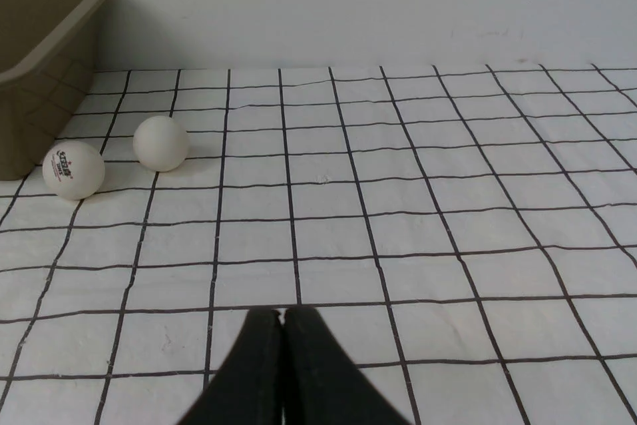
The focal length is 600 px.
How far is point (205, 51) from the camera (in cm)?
58.0
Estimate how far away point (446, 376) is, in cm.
28.5
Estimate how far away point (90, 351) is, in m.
0.304
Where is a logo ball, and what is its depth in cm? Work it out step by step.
Position in the image: (74, 169)
Edge pixels: (42, 163), (103, 177)
Span in pixels = √((103 − 42)² + (177 − 163)²) = 63 px
Physical span ≈ 4.0 cm
Distance = focal length × physical span / span in pixels = 600 × 4.0 / 63 = 38.1 cm
